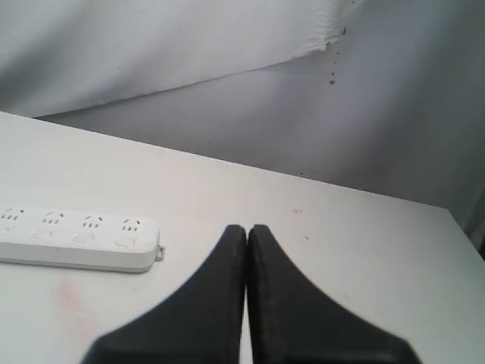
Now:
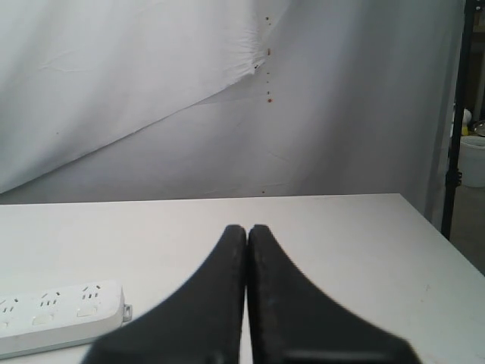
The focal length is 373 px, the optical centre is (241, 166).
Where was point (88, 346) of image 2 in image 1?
[119, 274]
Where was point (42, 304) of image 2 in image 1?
[84, 225]
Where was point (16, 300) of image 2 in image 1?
[61, 215]
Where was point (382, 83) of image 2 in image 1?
[455, 89]
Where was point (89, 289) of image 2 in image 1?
[129, 222]
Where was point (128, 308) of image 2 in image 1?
[161, 249]
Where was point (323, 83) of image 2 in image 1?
[393, 76]
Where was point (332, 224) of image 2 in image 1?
[368, 220]
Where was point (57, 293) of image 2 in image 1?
[100, 219]
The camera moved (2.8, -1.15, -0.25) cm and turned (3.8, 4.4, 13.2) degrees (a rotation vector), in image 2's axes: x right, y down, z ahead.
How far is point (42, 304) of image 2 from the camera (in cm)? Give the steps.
In image 1: (84, 225)
Lens distortion: small
Corrected for the turn = (84, 225) rotated by (-3.8, -4.4, -13.2) degrees = (68, 293)
Shift in x = 68 − 42 = 26 px
Pixels from centre = 68 − 241 = -173 px
Depth = (focal length × move right − pixels from centre × move ahead) / shift = (373 × 2.8 − (-173) × (-0.25)) / 26 = (1044.4 − 43.25) / 26 = 1001.15 / 26 = 38.5 cm
